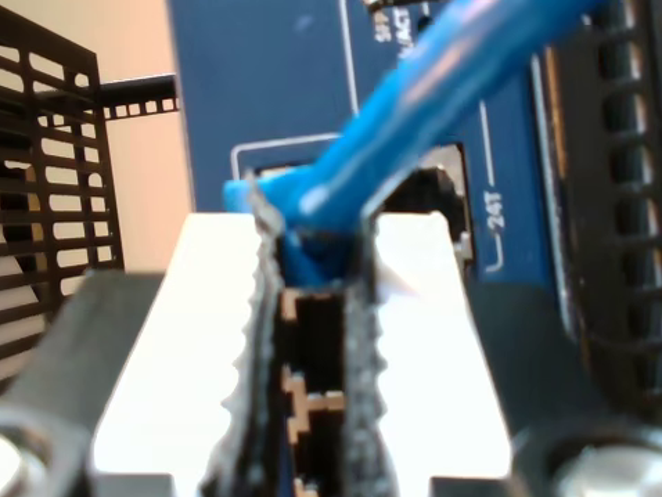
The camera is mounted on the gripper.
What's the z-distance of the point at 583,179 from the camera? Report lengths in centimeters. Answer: It's roughly 9.9 cm from the lens.
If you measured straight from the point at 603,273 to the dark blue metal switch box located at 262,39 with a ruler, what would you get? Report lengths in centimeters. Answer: It's about 5.2 cm.
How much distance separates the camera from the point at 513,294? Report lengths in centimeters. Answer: That's 9.2 cm.
